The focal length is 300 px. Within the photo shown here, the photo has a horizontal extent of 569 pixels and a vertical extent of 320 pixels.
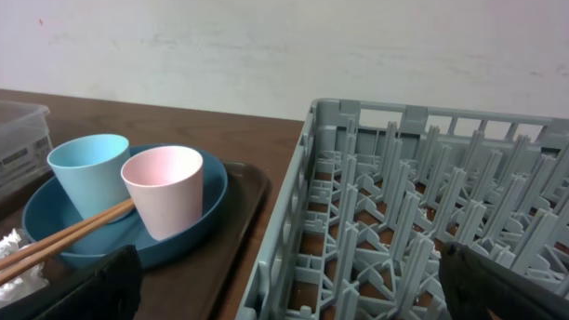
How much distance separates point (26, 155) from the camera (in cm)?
37.8

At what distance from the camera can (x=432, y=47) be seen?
513 mm

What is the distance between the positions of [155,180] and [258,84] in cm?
35.0

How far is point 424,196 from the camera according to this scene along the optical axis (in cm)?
39.2

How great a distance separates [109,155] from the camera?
1.114ft

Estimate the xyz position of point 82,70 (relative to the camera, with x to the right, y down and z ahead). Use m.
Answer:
(-0.467, -0.207, 0.689)

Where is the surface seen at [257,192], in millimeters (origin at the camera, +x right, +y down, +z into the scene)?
(-37, 44, 413)

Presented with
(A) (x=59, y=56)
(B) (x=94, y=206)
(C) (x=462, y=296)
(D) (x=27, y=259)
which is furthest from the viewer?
(A) (x=59, y=56)

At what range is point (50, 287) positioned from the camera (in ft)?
0.22

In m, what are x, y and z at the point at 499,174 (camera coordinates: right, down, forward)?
(0.306, 0.020, 0.425)

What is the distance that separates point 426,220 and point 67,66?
80.5 centimetres

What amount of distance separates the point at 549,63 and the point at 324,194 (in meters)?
0.44

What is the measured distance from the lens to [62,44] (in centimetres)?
66.7

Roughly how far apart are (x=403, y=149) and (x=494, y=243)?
18.4 centimetres

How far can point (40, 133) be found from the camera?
1.279 feet

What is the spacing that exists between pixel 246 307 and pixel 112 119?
0.59m

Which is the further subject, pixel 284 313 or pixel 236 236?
pixel 236 236

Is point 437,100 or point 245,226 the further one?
point 437,100

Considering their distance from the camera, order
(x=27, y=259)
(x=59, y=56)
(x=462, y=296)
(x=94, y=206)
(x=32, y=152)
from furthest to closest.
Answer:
(x=59, y=56) > (x=32, y=152) > (x=94, y=206) > (x=27, y=259) > (x=462, y=296)

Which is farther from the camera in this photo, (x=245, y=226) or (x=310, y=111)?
(x=310, y=111)

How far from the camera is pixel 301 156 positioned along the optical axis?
0.30m

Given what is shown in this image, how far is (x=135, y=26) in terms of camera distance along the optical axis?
61.1 cm

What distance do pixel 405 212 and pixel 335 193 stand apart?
0.396ft
